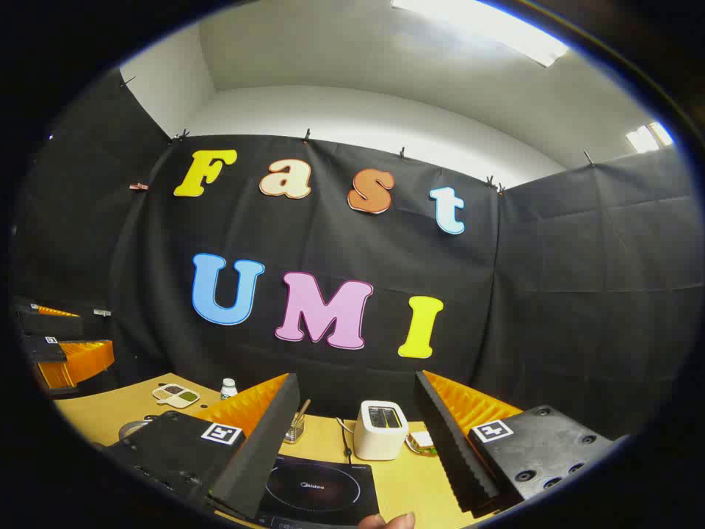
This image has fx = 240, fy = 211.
Q: i need the depth for the spot at pixel (500,336)
Answer in metres.
A: 0.90
Q: distance from camera to the spot at pixel (513,154), in metres?
A: 1.81
Q: Depth estimate for the spot at pixel (288,111), please. Answer in metres.
A: 1.40
Q: How far is the spot at pixel (211,198) from where the picture was taken, in metres?
A: 0.98
Q: Camera-to-spot at pixel (548,208) range, in metres?
A: 0.88
Q: What's the distance from my viewpoint to the spot at pixel (165,200), in metres?
A: 0.91
